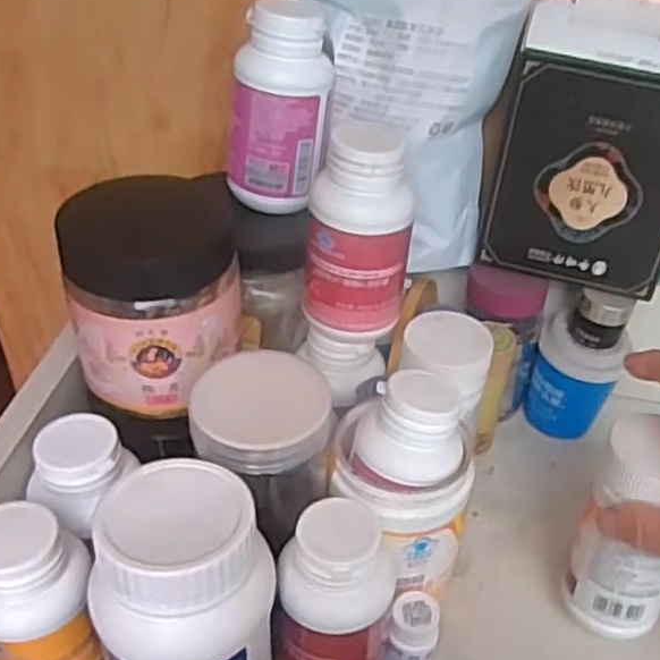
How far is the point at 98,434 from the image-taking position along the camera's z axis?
1.276 feet

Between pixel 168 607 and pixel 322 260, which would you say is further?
pixel 322 260

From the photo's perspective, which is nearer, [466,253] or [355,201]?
[355,201]

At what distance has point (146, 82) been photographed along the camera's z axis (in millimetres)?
533

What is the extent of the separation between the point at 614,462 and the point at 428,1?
25.7 centimetres

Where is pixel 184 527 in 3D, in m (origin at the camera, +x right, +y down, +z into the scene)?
(-0.055, 0.075, 0.311)

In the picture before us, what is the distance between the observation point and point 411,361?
454mm

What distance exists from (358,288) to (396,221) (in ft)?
0.129

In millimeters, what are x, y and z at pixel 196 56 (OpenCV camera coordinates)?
(-82, -169, 518)

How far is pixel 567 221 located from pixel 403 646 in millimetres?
255

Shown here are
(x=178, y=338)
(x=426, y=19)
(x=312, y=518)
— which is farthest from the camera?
(x=426, y=19)

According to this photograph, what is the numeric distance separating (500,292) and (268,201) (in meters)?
0.155

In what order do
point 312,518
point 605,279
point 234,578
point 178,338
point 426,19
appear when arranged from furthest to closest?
point 605,279 > point 426,19 > point 178,338 > point 312,518 > point 234,578

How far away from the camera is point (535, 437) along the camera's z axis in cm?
55.6

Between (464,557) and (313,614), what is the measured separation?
148 millimetres

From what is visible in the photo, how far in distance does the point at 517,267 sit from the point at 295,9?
0.197 metres

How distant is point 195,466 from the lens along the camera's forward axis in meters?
0.335

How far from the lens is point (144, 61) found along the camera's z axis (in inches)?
20.66

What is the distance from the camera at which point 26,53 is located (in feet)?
1.785

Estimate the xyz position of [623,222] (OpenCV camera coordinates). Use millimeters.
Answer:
(170, -62, 467)

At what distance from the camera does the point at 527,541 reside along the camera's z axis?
1.608 ft

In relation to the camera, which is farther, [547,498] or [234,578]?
[547,498]

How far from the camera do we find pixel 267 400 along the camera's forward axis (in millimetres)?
369
